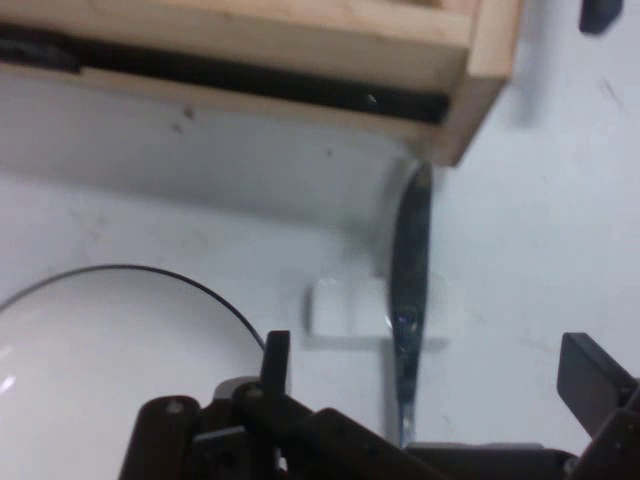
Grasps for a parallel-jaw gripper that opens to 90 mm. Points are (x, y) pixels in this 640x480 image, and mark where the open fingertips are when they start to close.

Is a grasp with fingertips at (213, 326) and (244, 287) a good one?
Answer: Yes

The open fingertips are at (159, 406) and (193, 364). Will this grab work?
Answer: No

